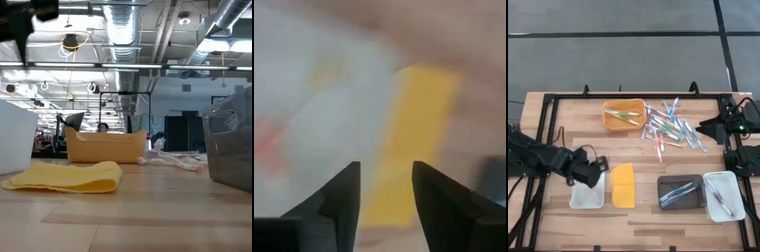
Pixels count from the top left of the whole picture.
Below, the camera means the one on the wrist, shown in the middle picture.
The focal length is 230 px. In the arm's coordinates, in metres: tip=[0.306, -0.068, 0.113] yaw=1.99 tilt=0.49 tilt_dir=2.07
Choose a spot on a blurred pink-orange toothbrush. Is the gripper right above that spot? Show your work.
Blurred pink-orange toothbrush: at (259, 143)
Spot straight below the gripper: (320, 114)
Offset right in the image ≈ -0.055 m
Offset up in the image ≈ -0.019 m
Image right, in the arm's axes = (cos(yaw), sin(yaw)) = (cos(1.99), sin(1.99)) = (-0.407, 0.913)
Image up, in the arm's axes = (-sin(yaw), cos(yaw)) = (-0.913, -0.407)
Move = offset right × image right + offset up × image up = -0.055 × (-0.407, 0.913) + (-0.019) × (-0.913, -0.407) = (0.040, -0.042) m
Target = tip + move = (0.306, -0.068) + (0.040, -0.042) = (0.346, -0.110) m
Distance to move = √(0.040² + (-0.042)²) = 0.058 m
Lined up (within 0.02 m)? 0.058 ≥ 0.02, so no
